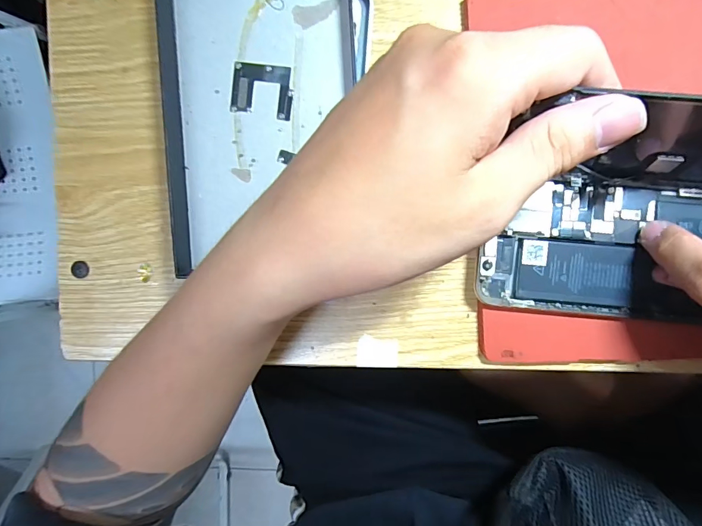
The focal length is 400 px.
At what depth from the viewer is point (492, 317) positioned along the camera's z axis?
21.2cm

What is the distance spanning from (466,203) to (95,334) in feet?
0.803

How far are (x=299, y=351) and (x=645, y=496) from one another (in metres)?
0.265

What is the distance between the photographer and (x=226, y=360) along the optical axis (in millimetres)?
168

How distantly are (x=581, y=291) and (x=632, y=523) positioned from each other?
184 mm

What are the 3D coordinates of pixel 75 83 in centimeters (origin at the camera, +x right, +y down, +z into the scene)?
(-16.0, -10.6, 25.8)

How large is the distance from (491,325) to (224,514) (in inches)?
43.20

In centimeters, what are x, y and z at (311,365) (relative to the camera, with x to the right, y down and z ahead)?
(-2.2, 6.0, 24.2)

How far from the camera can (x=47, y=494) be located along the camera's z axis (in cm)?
22.8

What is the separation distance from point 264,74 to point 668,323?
0.247m

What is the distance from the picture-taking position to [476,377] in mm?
433

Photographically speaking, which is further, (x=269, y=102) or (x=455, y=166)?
(x=269, y=102)

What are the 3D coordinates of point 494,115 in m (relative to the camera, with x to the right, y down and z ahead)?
(0.042, -0.043, 0.113)

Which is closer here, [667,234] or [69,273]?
[667,234]

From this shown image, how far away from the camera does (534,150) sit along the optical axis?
0.423ft

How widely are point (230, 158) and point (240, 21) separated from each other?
72 millimetres

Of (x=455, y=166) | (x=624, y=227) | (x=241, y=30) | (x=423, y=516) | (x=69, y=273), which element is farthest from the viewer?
(x=423, y=516)

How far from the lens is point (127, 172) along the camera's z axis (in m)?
0.249

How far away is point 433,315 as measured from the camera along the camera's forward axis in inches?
8.92

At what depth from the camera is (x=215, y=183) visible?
0.224m

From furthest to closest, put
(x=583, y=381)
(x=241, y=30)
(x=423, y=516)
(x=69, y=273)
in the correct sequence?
(x=583, y=381) > (x=423, y=516) > (x=69, y=273) > (x=241, y=30)

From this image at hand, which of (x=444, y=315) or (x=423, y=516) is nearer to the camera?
(x=444, y=315)

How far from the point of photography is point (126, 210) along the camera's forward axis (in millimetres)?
250
